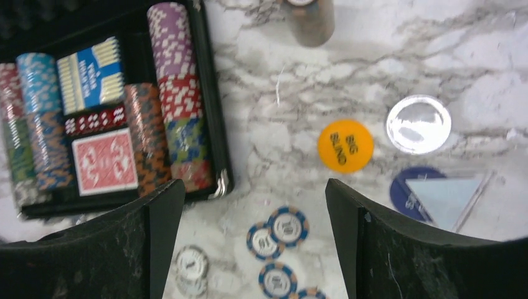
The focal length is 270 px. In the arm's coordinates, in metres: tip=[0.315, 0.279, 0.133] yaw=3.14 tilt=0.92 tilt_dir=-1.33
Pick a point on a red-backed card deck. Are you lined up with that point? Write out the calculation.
Red-backed card deck: pixel (103, 152)
Where the gripper would land if lowered vertically: (298, 171)
Gap right in the image ≈ -0.217 m
Gap up in the image ≈ 0.020 m
Image right, in the arm's axes = (cos(yaw), sin(yaw)) = (cos(3.14), sin(3.14)) = (-1.000, 0.002)
Image up, in the arm's axes = (-sin(yaw), cos(yaw)) = (-0.002, -1.000)
Move = gap right · image right + gap up · image up = -0.217 · (-1.000, 0.002) + 0.020 · (-0.002, -1.000) = (0.217, -0.020) m
New position = tip + move = (0.315, 0.279) + (0.217, -0.020) = (0.532, 0.259) m
Distance to move = √(0.217² + (-0.020)²) = 0.218 m
Lined up (within 0.02 m)? 0.218 ≥ 0.02, so no
